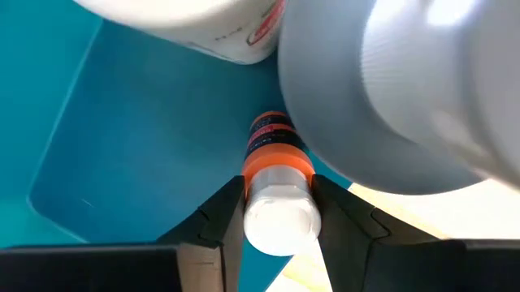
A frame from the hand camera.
Prompt: Should the arm shift up or down, in the image from its camera, to be aimed at the small orange bottle seen at [272, 150]?
(A) down (B) up
Response: B

